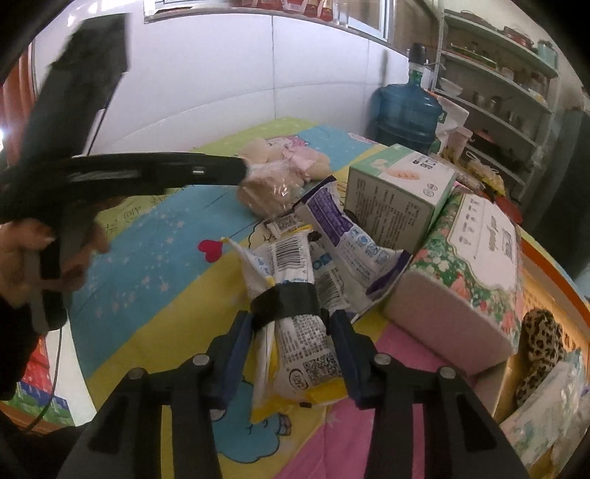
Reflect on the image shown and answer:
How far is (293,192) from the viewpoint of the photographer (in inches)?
7.28

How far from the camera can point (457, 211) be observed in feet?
0.41

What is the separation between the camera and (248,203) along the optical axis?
0.619 feet

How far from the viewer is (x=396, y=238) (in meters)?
0.15

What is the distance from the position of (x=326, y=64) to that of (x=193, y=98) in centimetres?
38.8

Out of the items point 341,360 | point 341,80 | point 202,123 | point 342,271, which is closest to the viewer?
point 341,360

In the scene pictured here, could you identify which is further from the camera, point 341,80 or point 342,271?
point 341,80

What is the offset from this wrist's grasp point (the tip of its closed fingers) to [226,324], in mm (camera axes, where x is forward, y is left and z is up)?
(9, 44, -7)

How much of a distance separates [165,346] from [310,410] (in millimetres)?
100

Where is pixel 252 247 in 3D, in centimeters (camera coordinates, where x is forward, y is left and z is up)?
(17.9, 3.2, 0.8)

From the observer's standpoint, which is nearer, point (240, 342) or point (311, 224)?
point (240, 342)

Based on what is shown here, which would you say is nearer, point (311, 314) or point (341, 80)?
point (311, 314)

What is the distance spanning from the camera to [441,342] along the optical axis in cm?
10.8

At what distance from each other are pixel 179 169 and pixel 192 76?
0.33m

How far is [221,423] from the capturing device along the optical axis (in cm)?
9.7

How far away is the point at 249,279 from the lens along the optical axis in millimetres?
133

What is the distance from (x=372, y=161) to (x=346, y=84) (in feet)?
2.06

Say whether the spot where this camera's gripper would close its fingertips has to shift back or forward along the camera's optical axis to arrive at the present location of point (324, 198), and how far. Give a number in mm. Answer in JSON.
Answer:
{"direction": "forward", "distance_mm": 35}

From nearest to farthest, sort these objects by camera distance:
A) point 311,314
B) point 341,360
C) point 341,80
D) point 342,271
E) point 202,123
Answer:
point 341,360, point 311,314, point 342,271, point 202,123, point 341,80

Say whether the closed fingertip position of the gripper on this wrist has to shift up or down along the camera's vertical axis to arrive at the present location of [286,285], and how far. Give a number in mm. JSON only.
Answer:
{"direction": "up", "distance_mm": 22}

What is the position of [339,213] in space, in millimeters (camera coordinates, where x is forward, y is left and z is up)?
(148, -31, 30)

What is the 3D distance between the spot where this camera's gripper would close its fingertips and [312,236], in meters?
0.06

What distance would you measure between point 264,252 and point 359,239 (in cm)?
6.0

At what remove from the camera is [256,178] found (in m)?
0.18

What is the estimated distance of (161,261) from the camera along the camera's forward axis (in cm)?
17.2

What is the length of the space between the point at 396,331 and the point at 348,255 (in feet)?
0.20

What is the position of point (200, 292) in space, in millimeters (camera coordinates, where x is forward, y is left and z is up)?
(153, 66, -25)
